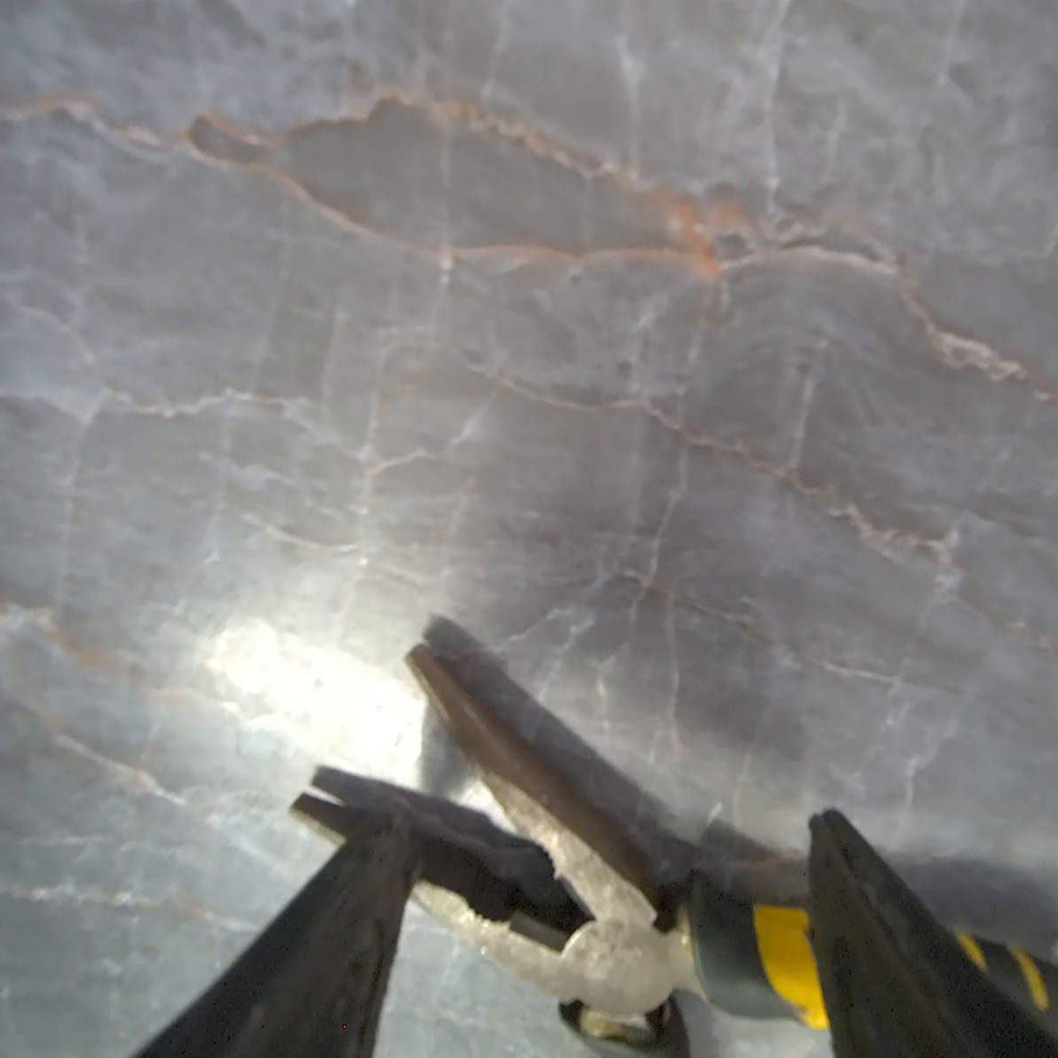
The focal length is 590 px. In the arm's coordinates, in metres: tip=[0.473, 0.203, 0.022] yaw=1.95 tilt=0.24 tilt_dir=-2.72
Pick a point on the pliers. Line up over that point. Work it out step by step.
Pliers: pixel (550, 894)
Where the gripper would land: (602, 819)
Gap right in the picture ≈ -0.009 m
Gap up in the picture ≈ -0.017 m
Picture right, in the arm's axes = (cos(yaw), sin(yaw)) = (cos(1.95), sin(1.95)) = (-0.370, 0.929)
Picture up, in the arm's axes = (-sin(yaw), cos(yaw)) = (-0.929, -0.370)
Move = gap right × picture right + gap up × picture up = -0.009 × (-0.370, 0.929) + (-0.017) × (-0.929, -0.370) = (0.019, -0.002) m
Target = tip + move = (0.473, 0.203) + (0.019, -0.002) = (0.492, 0.201) m
Distance to move = √(0.019² + (-0.002)²) = 0.019 m
Lined up before moving (within 0.02 m)? 0.019 < 0.02, so yes
